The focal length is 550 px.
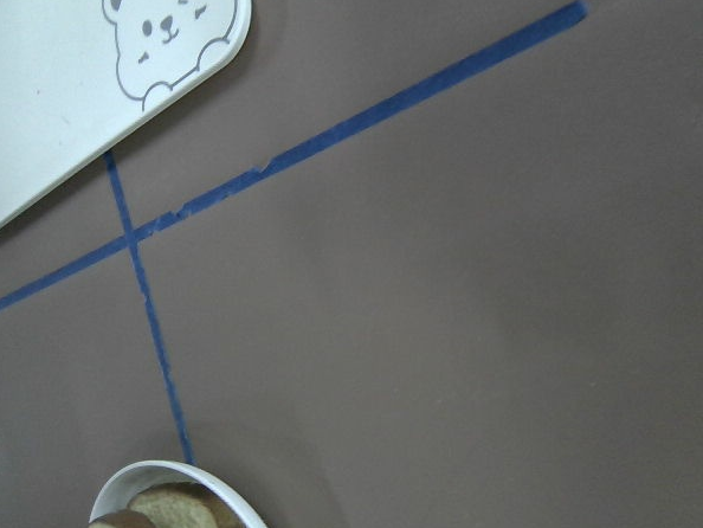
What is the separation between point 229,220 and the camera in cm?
35.7

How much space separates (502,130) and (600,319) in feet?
0.331

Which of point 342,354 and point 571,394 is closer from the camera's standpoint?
point 571,394

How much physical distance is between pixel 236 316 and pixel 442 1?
22.3 centimetres

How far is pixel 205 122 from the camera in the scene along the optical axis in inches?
14.15

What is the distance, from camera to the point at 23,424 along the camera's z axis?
496 millimetres

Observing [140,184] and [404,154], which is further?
[140,184]

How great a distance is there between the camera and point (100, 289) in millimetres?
426

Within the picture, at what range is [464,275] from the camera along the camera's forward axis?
0.282 metres

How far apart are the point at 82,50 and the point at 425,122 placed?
284 millimetres

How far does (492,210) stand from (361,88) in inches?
3.94

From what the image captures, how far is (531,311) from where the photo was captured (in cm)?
26.8

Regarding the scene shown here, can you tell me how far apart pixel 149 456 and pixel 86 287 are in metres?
0.141

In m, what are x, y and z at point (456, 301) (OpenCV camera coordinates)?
(0.055, 0.020, 0.286)

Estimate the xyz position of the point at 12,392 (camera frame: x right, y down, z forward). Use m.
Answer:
(-0.310, 0.117, 0.500)

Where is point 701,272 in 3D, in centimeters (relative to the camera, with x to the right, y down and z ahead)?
(14.9, 0.4, 23.2)

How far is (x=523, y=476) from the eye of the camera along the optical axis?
0.906ft

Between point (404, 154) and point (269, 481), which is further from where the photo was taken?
point (269, 481)

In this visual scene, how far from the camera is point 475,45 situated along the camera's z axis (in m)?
0.270

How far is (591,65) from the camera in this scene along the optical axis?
246mm

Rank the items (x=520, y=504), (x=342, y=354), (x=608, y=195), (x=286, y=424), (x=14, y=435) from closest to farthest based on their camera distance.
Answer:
1. (x=608, y=195)
2. (x=520, y=504)
3. (x=342, y=354)
4. (x=286, y=424)
5. (x=14, y=435)

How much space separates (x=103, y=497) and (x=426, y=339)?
0.912 feet

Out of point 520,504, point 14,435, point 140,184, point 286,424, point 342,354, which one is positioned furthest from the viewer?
point 14,435
